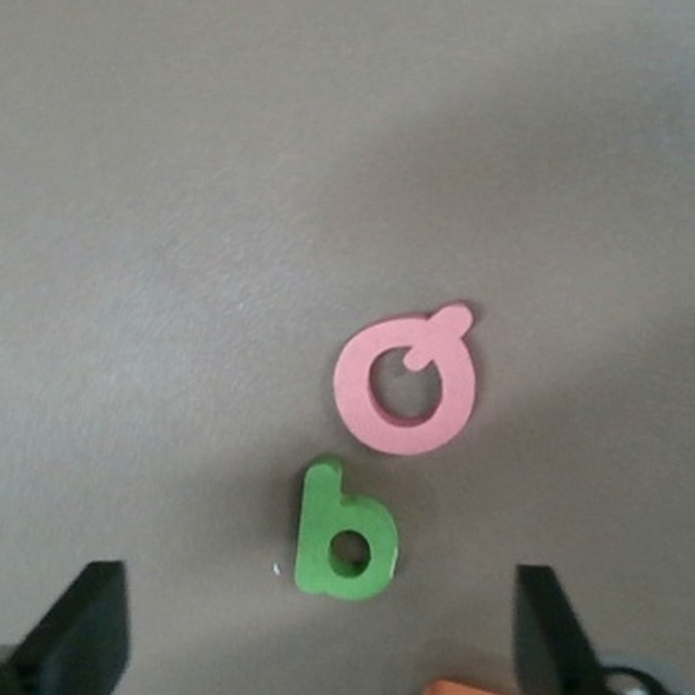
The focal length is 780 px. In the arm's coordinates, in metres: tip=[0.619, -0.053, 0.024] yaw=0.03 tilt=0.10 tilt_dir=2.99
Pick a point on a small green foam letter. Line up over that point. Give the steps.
Small green foam letter: at (332, 514)
Going straight down, the gripper lands at: (334, 575)
Gap right in the image ≈ 0.000 m
Gap up in the image ≈ 0.015 m
Image right, in the arm's axes = (cos(yaw), sin(yaw)) = (cos(0.03), sin(0.03)) = (1.000, 0.030)
Image up, in the arm's axes = (-sin(yaw), cos(yaw)) = (-0.030, 1.000)
Move = gap right · image right + gap up · image up = 0.000 · (1.000, 0.030) + 0.015 · (-0.030, 1.000) = (0.000, 0.015) m
New position = tip + move = (0.619, -0.053) + (0.000, 0.015) = (0.619, -0.038) m
Length of the move = √(0.000² + 0.015²) = 0.015 m
Lined up before the move (within 0.02 m)? 0.015 < 0.02, so yes
